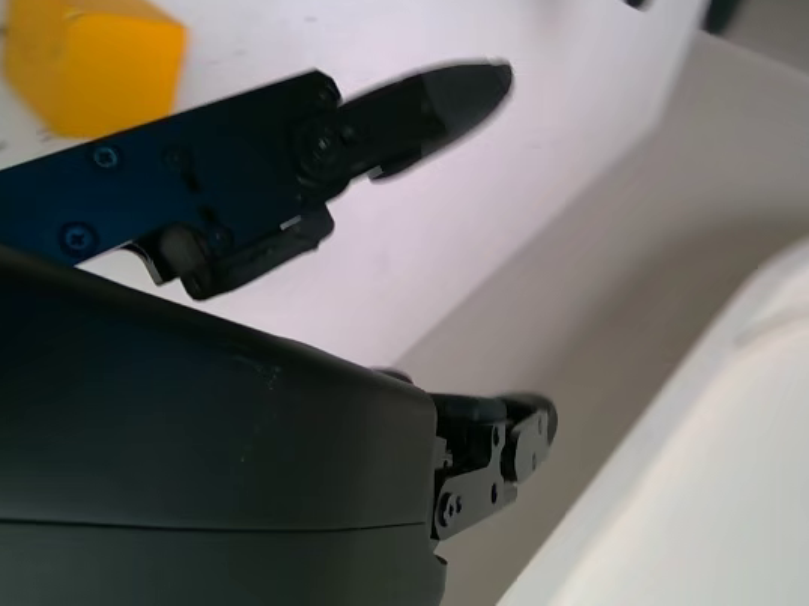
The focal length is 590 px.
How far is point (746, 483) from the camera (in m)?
0.921
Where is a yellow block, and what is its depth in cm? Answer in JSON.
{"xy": [93, 53], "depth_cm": 20.5}
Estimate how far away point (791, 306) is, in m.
1.071
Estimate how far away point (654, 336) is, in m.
1.094
